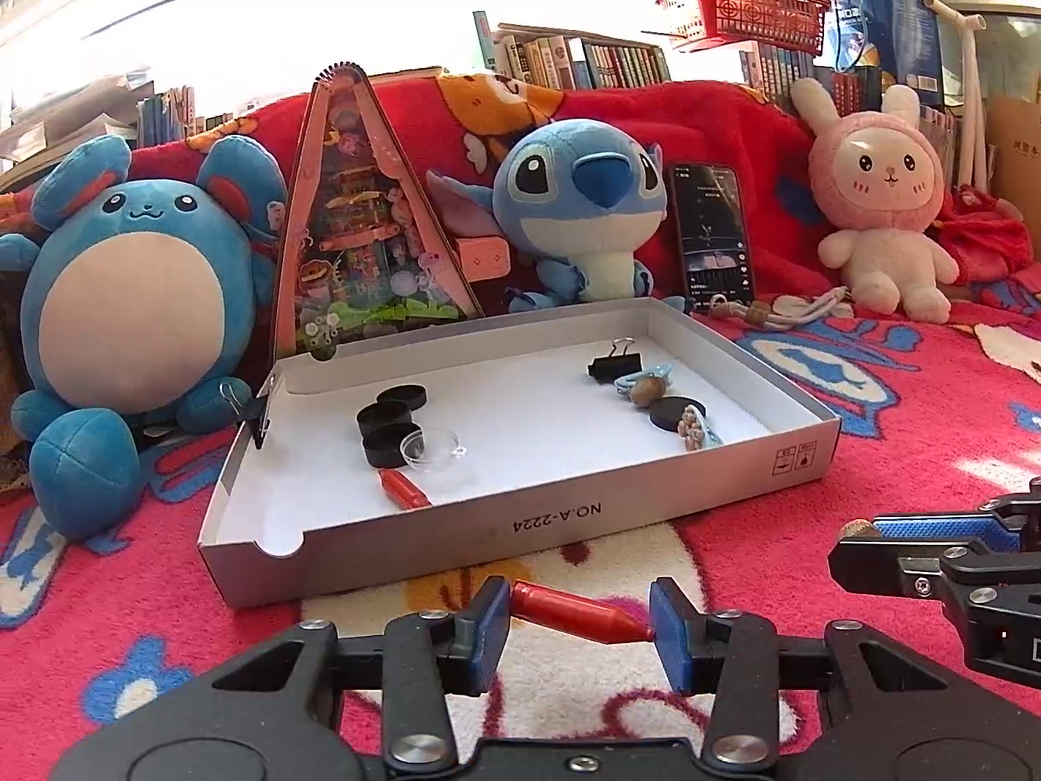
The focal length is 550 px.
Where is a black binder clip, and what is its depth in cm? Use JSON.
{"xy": [616, 364], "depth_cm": 36.9}
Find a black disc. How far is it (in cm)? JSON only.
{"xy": [666, 411], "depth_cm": 32.5}
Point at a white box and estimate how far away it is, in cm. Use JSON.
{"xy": [336, 537], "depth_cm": 19.2}
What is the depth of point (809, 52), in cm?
53.1
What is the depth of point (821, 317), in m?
0.49
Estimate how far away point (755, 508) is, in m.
0.26
